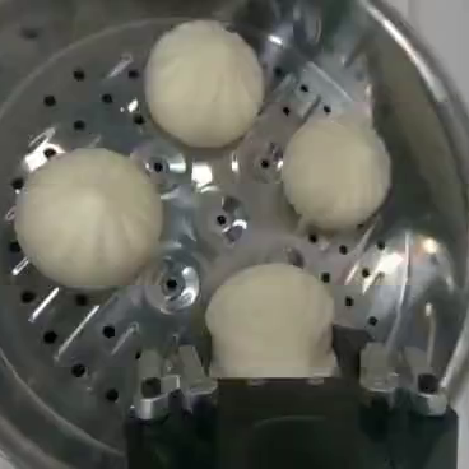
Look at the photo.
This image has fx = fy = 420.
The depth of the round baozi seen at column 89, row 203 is 19 cm.
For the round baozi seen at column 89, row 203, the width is 7 cm.
